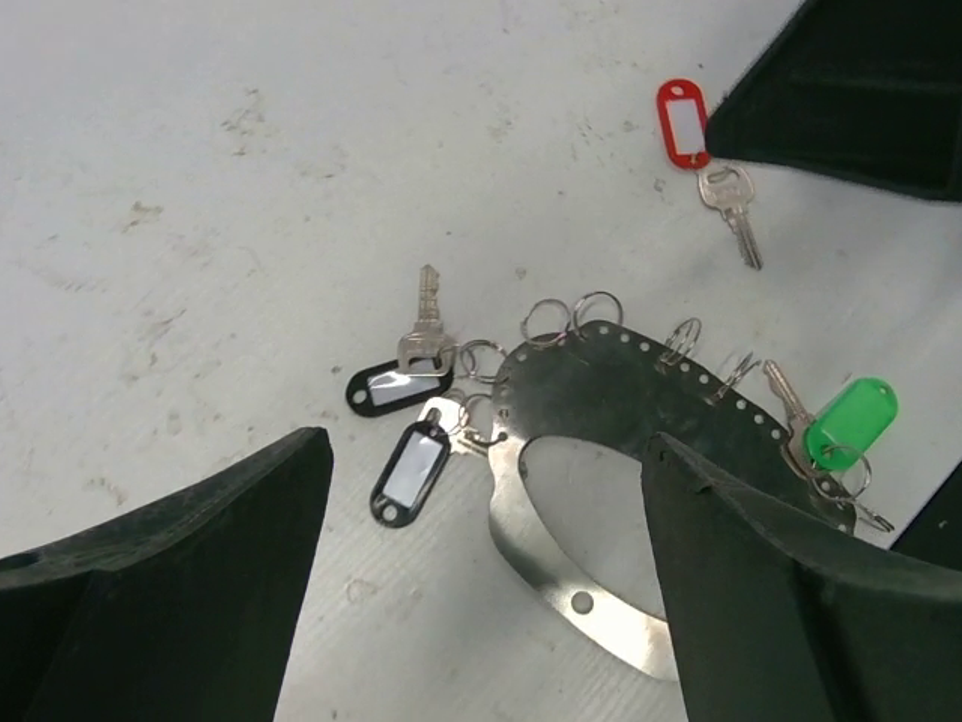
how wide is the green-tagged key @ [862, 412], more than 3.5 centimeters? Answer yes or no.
No.

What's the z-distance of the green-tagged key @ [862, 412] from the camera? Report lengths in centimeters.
Approximately 27.3 centimeters.

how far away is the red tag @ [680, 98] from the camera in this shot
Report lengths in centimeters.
Approximately 31.3 centimeters.

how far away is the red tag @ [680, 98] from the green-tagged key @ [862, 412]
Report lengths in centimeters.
Approximately 16.8 centimeters.

